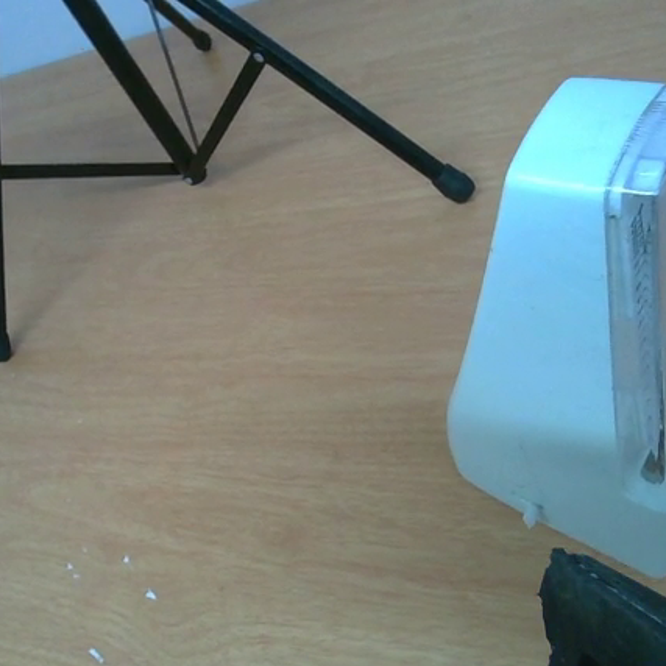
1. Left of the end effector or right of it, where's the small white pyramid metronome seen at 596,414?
Right.
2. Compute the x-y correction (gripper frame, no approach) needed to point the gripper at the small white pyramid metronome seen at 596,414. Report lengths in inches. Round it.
4 inches right / 1 inch down.
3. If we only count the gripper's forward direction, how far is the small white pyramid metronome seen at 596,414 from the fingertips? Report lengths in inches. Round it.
~4 inches.
